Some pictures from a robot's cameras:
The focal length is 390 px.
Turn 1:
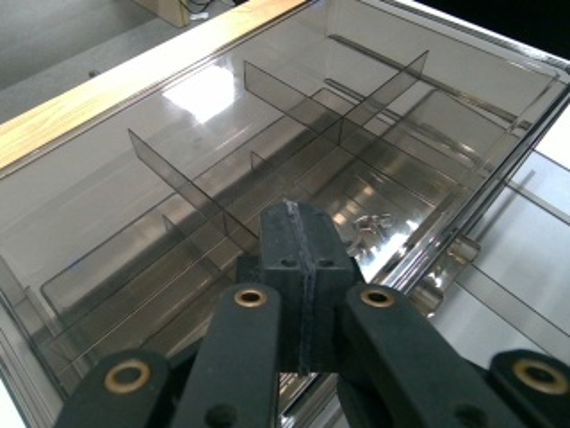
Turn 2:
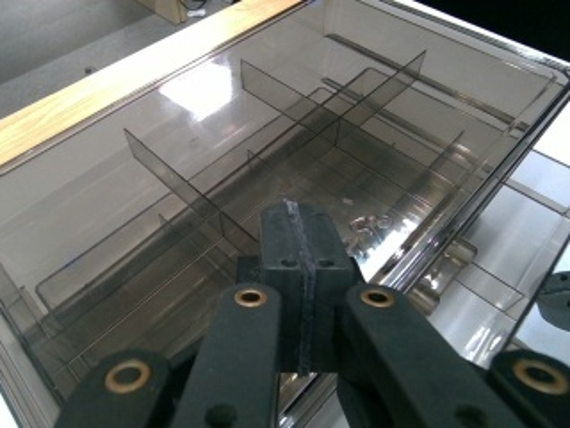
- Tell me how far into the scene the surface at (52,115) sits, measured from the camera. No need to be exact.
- 32 cm.
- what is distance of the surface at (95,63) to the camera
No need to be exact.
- 132 cm.
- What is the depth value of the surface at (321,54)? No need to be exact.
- 25 cm.
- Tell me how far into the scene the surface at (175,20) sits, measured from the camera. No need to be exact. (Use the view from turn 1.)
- 150 cm.
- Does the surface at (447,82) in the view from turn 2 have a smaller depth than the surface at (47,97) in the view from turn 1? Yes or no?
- Yes.
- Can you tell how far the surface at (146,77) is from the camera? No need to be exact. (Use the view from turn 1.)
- 35 cm.
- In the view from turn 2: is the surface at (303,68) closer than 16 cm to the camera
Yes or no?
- No.
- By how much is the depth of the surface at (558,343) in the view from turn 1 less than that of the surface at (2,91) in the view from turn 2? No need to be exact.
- 100 cm.
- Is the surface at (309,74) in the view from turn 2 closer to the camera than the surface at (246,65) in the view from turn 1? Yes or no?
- No.
